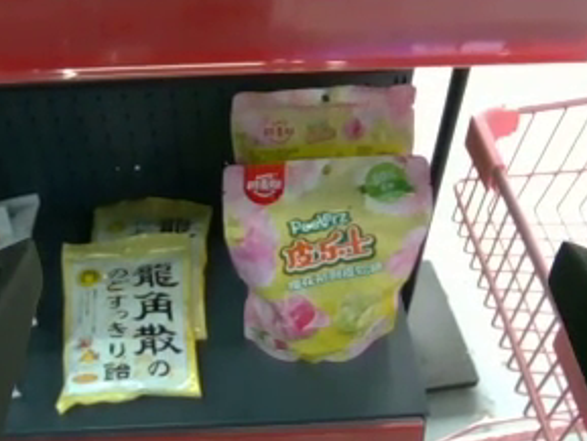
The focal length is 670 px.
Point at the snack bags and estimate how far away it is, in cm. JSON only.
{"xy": [135, 318], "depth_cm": 64.5}
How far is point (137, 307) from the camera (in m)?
0.65
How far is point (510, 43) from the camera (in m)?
0.28
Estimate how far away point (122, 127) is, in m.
0.69
